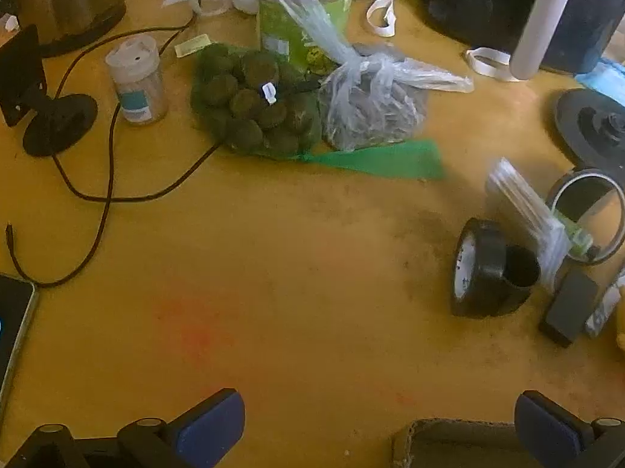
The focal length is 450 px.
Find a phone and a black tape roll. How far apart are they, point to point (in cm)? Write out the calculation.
Phone: pixel (3, 302), depth ≈ 27.1 cm
Black tape roll: pixel (493, 275), depth ≈ 29.1 cm
Offset across the image ≈ 38.2 cm
Depth offset = 29.1 - 27.1 = 2.0 cm
Distance = √(offset across the image² + depth offset²) = √(38.2² + 2.0²) = 38.3 cm
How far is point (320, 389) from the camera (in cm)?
30.6
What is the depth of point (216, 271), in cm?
32.8
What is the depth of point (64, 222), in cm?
32.0
